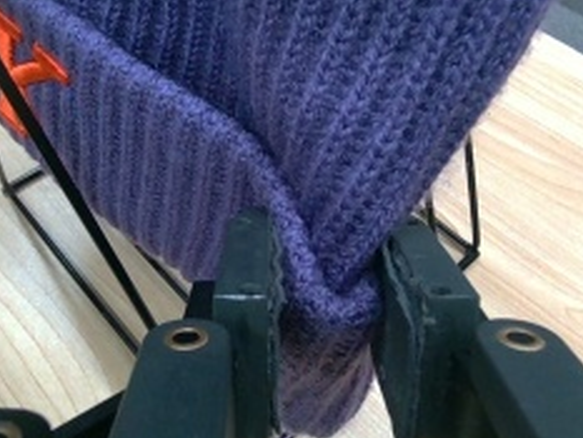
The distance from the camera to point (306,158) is 79 mm.
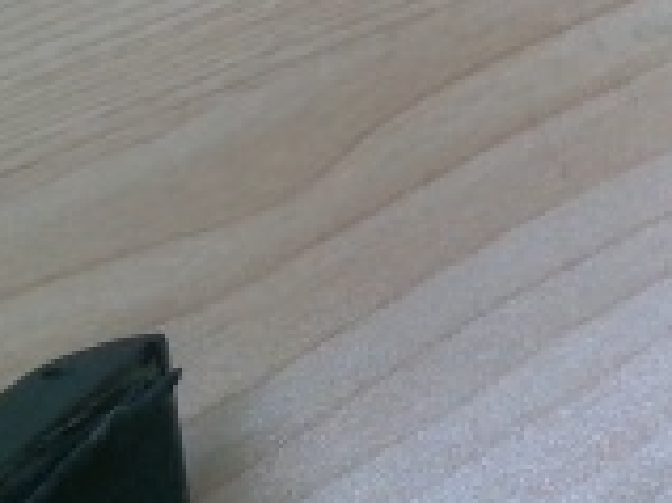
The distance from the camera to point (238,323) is 116 mm.
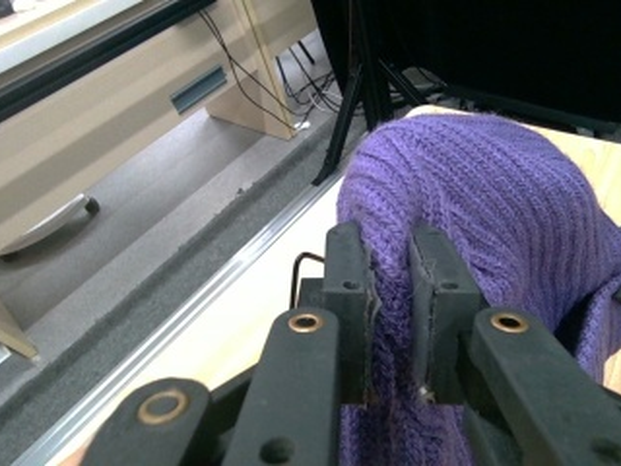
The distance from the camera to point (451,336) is 78 mm.
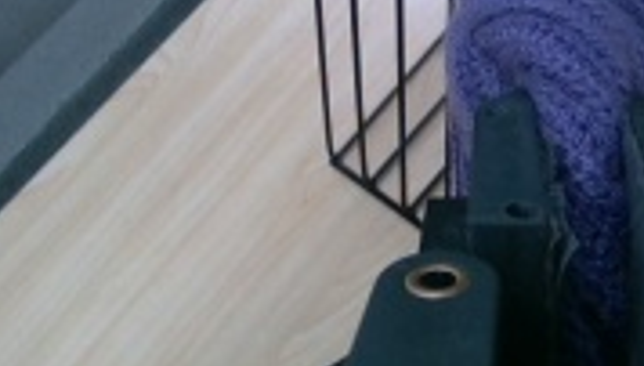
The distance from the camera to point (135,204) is 515 mm.
